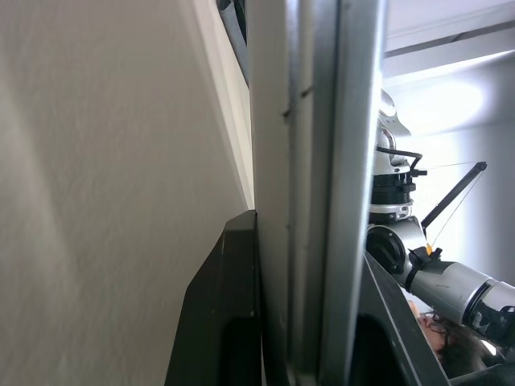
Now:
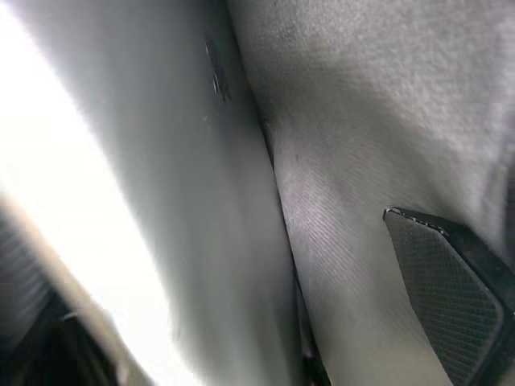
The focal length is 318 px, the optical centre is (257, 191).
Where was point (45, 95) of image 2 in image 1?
out of view
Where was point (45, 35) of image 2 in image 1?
out of view
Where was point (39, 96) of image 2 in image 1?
out of view
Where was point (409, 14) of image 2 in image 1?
out of view
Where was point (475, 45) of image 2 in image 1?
out of view
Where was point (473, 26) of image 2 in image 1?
out of view
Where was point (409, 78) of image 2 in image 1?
out of view
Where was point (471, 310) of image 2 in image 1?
on the gripper
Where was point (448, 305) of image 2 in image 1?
on the gripper
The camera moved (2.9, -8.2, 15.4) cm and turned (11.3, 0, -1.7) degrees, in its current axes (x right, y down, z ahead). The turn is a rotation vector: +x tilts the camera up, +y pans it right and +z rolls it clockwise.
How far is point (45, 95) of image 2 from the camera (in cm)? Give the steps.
In image 1: out of view, so can't triangulate
Estimated depth ≈ 7.5 cm
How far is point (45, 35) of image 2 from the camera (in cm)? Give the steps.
In image 1: out of view, so can't triangulate
Estimated depth ≈ 7.5 cm
